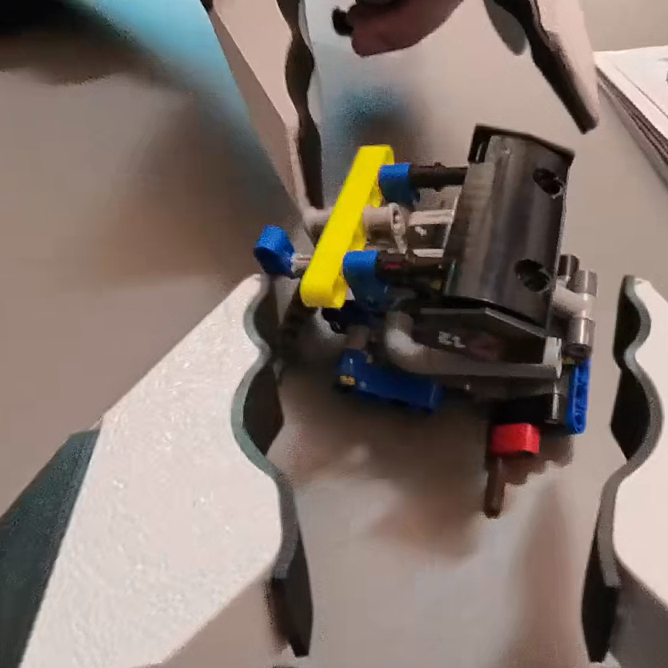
**Of the two, the surface at (259, 13) and the surface at (611, 180), which is closest to the camera?
Options: the surface at (259, 13) | the surface at (611, 180)**
the surface at (259, 13)

**What's the camera's distance to the surface at (229, 180)?
Options: 15.8 centimetres | 26.5 centimetres | 9.4 centimetres**
26.5 centimetres

**I'm wondering how far the surface at (552, 7) is from the surface at (637, 331).
Options: 10.2 centimetres | 6.4 centimetres**
10.2 centimetres

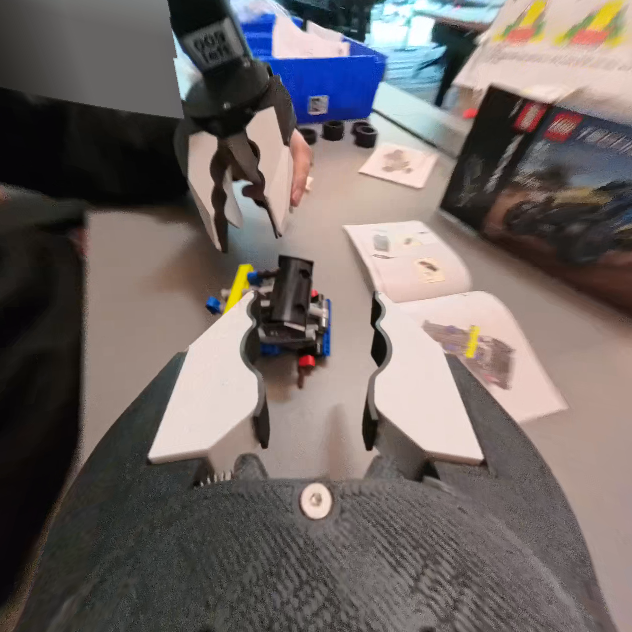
**Of the two, the surface at (557, 30) and the surface at (461, 15), which is closest to the camera?
Options: the surface at (461, 15) | the surface at (557, 30)**
the surface at (557, 30)

**What's the camera's distance to the surface at (241, 233)?
Options: 32.7 centimetres | 15.4 centimetres**
32.7 centimetres

**I'm wondering how far the surface at (468, 221) is from the surface at (577, 544).
Options: 37.5 centimetres | 167.5 centimetres | 79.3 centimetres**
37.5 centimetres

